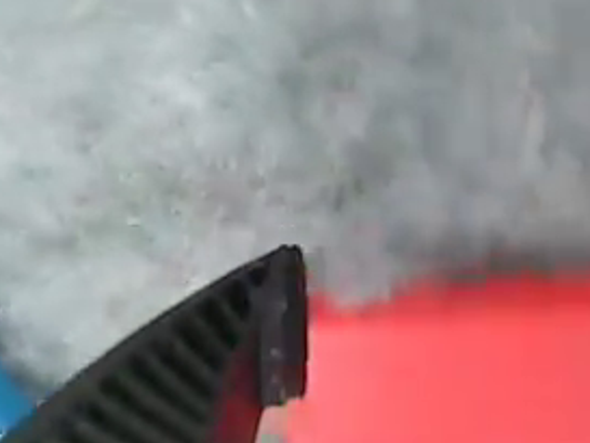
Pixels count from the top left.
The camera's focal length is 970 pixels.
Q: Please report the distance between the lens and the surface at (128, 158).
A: ~132 mm
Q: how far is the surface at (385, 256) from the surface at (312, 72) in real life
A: ~28 mm
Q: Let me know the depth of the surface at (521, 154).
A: ~128 mm
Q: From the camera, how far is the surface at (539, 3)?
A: ~119 mm
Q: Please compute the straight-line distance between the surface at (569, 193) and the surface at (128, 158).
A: ~60 mm
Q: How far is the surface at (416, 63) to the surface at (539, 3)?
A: ~17 mm
